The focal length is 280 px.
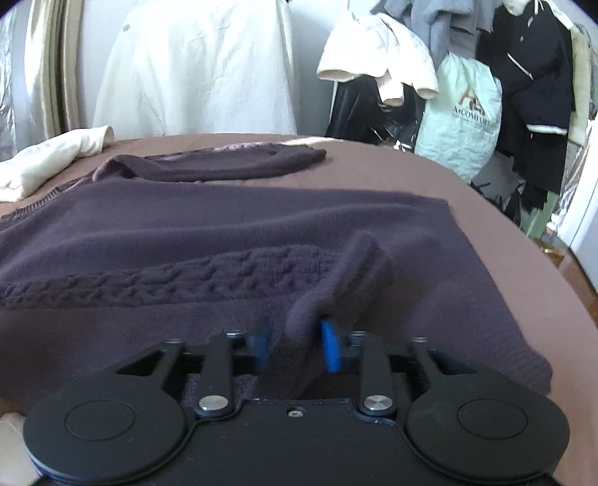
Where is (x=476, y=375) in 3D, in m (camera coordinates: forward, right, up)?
(0.061, 0.050, -0.032)

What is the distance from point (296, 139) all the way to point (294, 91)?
1.098 ft

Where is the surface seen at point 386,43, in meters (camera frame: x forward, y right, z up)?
(0.682, 0.301, 0.712)

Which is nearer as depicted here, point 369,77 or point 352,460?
point 352,460

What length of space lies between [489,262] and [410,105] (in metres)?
0.79

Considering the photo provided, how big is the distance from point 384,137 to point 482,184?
0.71 meters

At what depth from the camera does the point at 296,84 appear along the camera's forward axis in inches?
34.37

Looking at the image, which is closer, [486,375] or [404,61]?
[486,375]

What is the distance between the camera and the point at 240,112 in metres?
0.82

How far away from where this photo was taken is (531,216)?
125.5 cm

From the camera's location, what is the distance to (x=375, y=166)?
0.57 m

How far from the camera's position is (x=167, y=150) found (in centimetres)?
58.5

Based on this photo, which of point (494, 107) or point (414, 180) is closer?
point (414, 180)

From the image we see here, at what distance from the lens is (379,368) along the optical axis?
72 millimetres

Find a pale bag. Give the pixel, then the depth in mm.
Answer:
(460, 115), 801 mm

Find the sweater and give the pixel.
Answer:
(187, 224)

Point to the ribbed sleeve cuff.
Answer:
[347,276]

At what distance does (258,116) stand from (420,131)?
23.64 inches

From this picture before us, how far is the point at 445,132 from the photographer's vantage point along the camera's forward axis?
85.0 centimetres

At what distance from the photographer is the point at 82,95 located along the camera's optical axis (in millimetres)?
937
